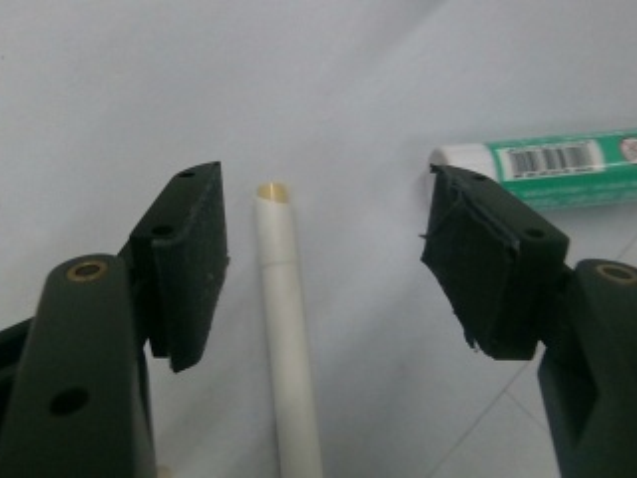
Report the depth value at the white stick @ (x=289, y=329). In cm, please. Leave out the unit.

13.9

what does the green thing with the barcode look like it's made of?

it looks like it's made of plastic.

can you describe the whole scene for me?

two dark gripper fingers reach in from the left and right over a pale, whitish surface. a slim white stick with a yellowish end lies between them. on the right there's a green cylinder with a white end and a barcode, partly cut off by the edge of the photo.

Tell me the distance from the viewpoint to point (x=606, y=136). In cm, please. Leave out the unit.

14.3

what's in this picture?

a thin white stick with a yellowish tip lies between two dark gripper jaws, with part of a green tube off to the right.

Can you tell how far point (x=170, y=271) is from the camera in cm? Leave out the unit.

7.8

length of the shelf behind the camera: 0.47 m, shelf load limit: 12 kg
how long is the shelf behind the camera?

0.47 m

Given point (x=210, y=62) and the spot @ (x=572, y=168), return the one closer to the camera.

spot @ (x=572, y=168)

